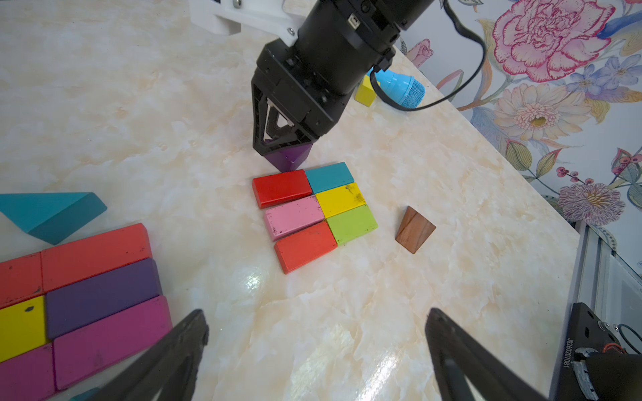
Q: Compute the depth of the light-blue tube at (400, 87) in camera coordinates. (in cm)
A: 37.9
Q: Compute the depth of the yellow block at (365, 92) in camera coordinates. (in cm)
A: 36.9
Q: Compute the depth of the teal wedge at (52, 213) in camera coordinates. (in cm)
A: 16.0
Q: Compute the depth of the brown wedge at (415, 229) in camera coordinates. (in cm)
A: 27.7
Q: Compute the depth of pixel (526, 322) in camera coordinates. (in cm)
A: 29.3
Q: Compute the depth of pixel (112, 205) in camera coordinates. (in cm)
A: 20.0
